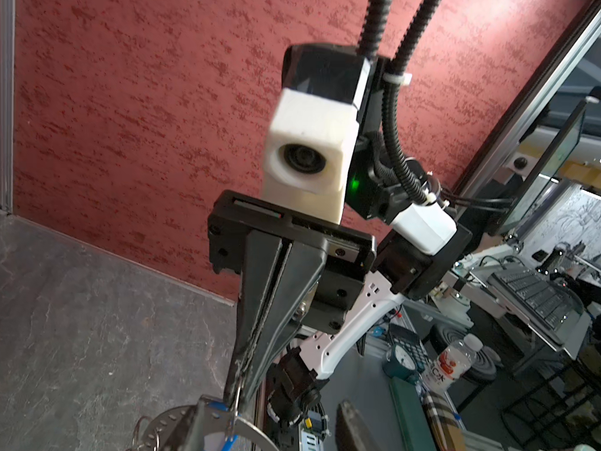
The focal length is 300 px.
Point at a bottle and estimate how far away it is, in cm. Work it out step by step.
Position in the image: (456, 359)
Opposite edges: (427, 388), (477, 338)
Size in the image = sqrt((477 - 427)**2 + (388 - 338)**2) = 71 px
Actual size ~ 18.0 cm
Depth = focal length * actual size / size in the image = 300 * 18.0 / 71 = 76.1 cm
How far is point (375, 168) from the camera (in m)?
0.256
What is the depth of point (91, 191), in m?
0.748
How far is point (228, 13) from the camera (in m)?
0.570
